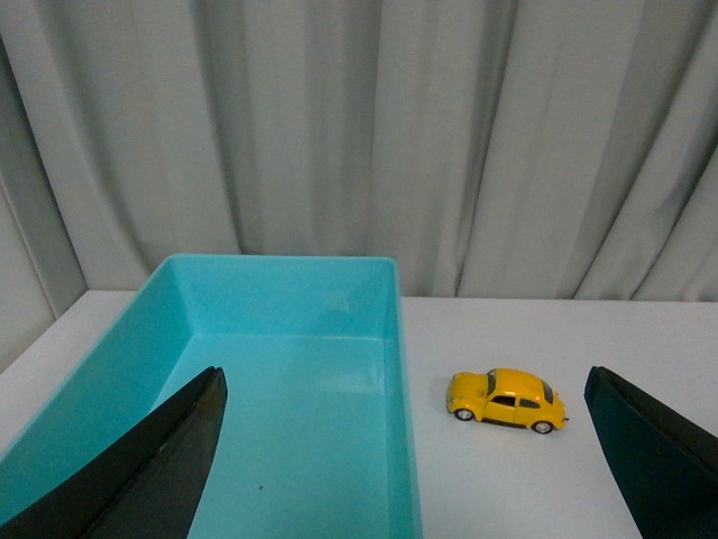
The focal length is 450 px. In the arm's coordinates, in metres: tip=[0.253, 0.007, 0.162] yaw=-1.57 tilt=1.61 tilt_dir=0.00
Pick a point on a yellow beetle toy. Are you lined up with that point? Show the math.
Yellow beetle toy: pixel (508, 399)
Spot straight below the gripper: below the picture
Error right in the picture: about 0.130 m
Error up in the picture: about 0.219 m
Picture right, in the arm's axes = (cos(yaw), sin(yaw)) = (cos(-1.57), sin(-1.57)) = (0.001, -1.000)
Picture up, in the arm's axes = (-sin(yaw), cos(yaw)) = (1.000, 0.001)
Move = error right * picture right + error up * picture up = 0.130 * (0.001, -1.000) + 0.219 * (1.000, 0.001) = (0.219, -0.130) m
New position = tip + move = (0.253, 0.007) + (0.219, -0.130) = (0.472, -0.123) m
Distance to move = sqrt(0.219^2 + (-0.130)^2) = 0.255 m
Lined up (within 0.02 m)? 0.255 >= 0.02, so no
